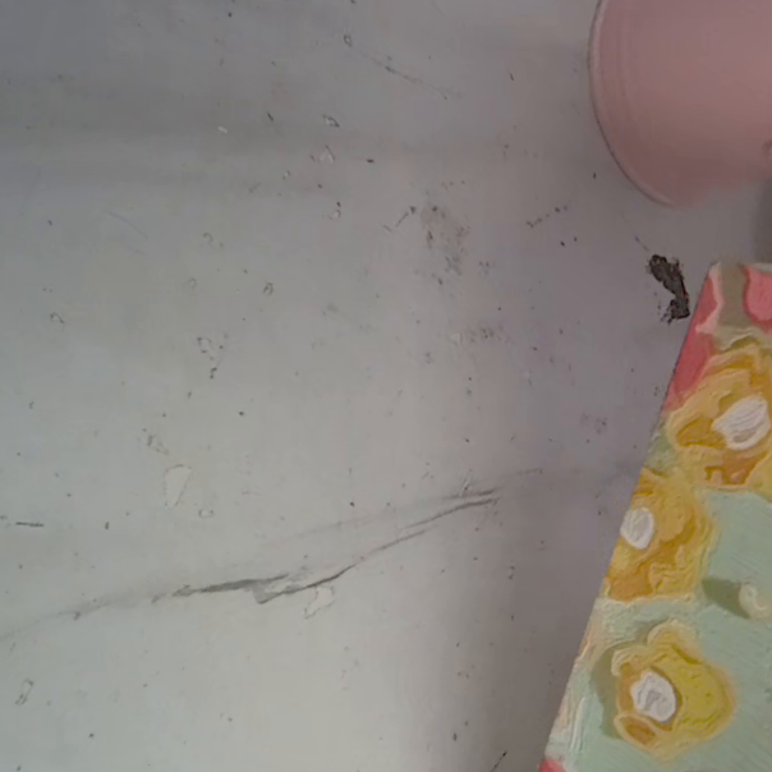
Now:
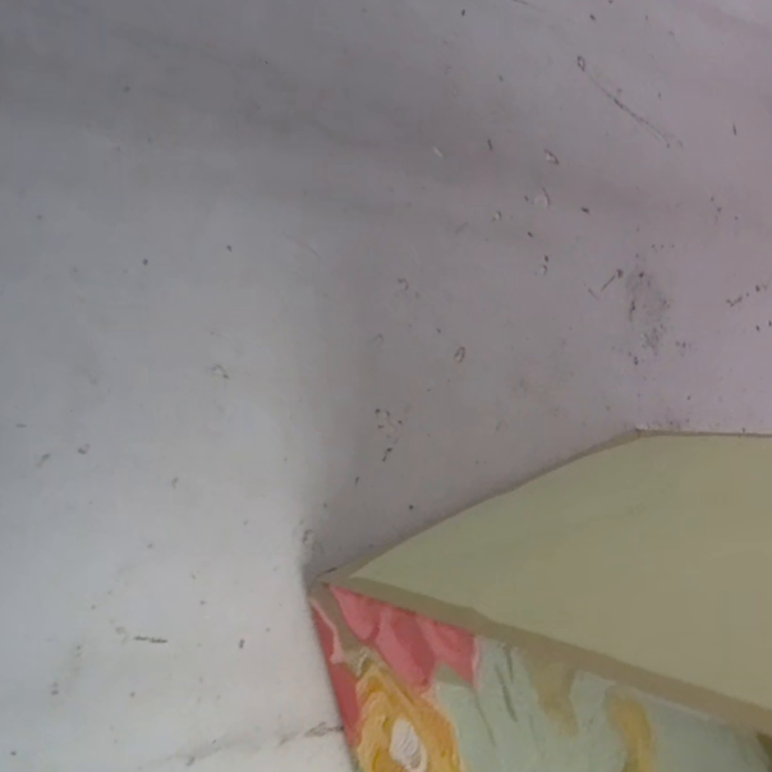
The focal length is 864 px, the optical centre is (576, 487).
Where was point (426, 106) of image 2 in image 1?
[206, 94]
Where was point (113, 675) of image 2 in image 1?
[2, 551]
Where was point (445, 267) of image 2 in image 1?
[243, 220]
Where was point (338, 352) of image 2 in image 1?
[156, 295]
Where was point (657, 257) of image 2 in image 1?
[449, 193]
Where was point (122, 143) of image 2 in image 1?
out of view
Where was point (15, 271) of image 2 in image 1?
out of view
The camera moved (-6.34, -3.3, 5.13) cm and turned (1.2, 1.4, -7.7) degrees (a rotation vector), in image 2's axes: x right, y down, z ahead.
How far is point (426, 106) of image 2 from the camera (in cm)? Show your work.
In image 1: (206, 94)
Lens distortion: small, but non-square pixels can throw off triangulation
Depth by eye ≈ 19.7 cm
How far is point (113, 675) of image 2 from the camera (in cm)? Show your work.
In image 1: (2, 551)
Lens distortion: small, but non-square pixels can throw off triangulation
Depth by eye ≈ 16.1 cm
